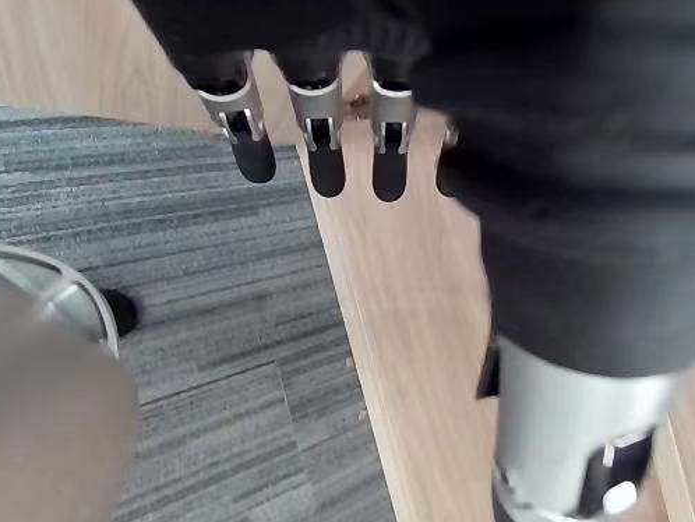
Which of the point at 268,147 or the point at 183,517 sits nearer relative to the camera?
the point at 268,147

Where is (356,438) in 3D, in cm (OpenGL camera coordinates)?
(1.5, -26.8, -63.4)

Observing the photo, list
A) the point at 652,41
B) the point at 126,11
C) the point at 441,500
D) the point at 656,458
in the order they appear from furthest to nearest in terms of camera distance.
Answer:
the point at 441,500, the point at 126,11, the point at 656,458, the point at 652,41

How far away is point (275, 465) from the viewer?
0.582m

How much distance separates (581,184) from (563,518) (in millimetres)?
49

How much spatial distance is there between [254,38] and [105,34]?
397mm

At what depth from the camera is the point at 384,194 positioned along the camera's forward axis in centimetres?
17.8

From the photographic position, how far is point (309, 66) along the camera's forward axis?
11.5 centimetres

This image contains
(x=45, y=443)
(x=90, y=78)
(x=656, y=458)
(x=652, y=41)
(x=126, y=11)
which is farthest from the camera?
(x=90, y=78)

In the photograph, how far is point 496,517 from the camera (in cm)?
7.2

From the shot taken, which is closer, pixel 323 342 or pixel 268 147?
pixel 268 147

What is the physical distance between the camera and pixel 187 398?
55.5 centimetres

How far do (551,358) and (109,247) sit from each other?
0.592 metres

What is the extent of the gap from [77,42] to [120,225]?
229 millimetres

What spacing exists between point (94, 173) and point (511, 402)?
0.612m

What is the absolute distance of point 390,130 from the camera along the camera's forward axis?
0.486 feet

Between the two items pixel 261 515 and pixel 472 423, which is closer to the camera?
pixel 261 515

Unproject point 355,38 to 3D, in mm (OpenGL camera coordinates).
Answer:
(1, 33, -64)

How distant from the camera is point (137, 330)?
54.7cm

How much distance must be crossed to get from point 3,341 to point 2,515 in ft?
0.210

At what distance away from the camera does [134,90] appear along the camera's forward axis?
1.533 feet

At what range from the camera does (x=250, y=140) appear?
145mm

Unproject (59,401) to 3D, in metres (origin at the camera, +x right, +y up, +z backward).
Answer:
(-0.096, -0.047, -0.149)
